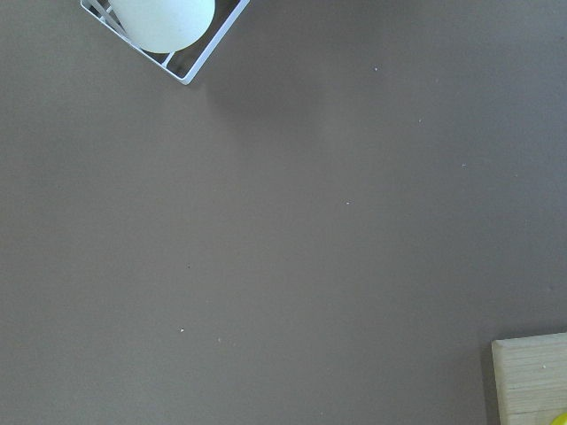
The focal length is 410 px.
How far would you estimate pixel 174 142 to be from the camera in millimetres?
410

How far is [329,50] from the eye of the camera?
1.329ft

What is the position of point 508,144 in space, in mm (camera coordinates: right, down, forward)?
(216, -67, 395)

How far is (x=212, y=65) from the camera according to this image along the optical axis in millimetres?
410

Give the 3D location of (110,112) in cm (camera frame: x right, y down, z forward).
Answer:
(-17.4, -10.3, 41.3)

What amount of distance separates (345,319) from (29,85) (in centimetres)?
39.5

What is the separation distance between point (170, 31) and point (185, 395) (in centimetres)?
32.8

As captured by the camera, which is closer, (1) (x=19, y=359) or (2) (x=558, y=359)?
(2) (x=558, y=359)

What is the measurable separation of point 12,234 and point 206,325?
0.217m

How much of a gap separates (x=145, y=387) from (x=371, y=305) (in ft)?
0.772

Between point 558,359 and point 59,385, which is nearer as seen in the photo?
point 558,359

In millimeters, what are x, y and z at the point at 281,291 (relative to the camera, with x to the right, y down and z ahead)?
(-3, 75, 402)

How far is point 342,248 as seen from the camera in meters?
0.401

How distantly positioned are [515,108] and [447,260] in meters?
0.160

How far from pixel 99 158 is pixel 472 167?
0.367m

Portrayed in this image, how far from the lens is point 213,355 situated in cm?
40.3

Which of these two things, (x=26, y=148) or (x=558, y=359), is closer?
(x=558, y=359)

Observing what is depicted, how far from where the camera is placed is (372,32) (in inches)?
15.89

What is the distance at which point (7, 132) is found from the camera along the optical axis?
417mm

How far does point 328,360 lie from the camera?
0.399 metres

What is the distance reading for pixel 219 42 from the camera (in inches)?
16.16
